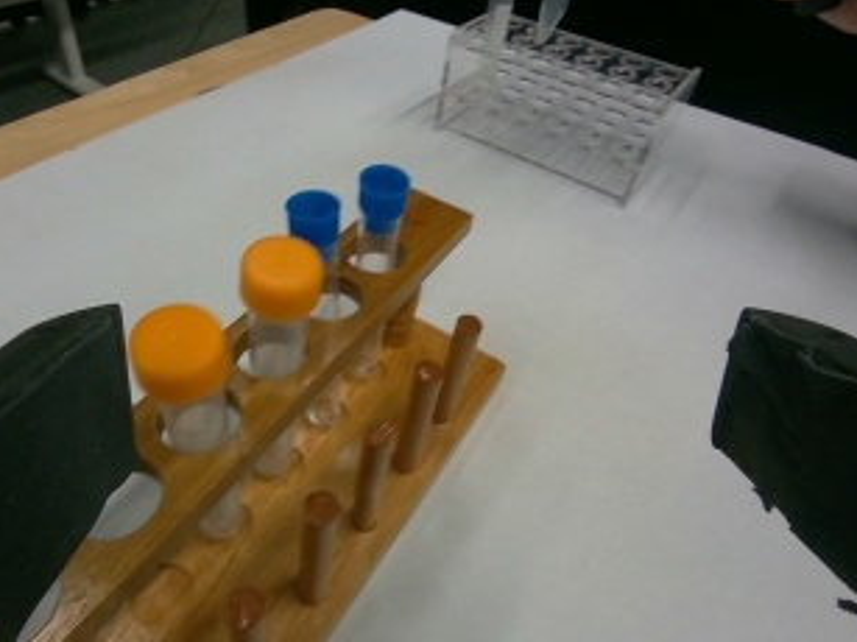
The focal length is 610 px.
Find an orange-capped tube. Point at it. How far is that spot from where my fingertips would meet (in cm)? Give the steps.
Where the fingertips would meet: at (417, 348), depth: about 11.4 cm
Orange-capped tube: at (180, 350), depth: about 13.0 cm
Ahead = object depth - fingertip depth = 13.0 - 11.4 = 1.6 cm
Right of the fingertips: about -4.9 cm
Down from the fingertips: about 0.2 cm
Total distance = sqrt(ahead^2 + right^2 + down^2) = sqrt(1.6^2 + (-4.9)^2 + 0.2^2) = 5.2 cm
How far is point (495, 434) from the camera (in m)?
0.27
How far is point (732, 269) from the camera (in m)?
0.37
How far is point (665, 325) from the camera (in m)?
0.33
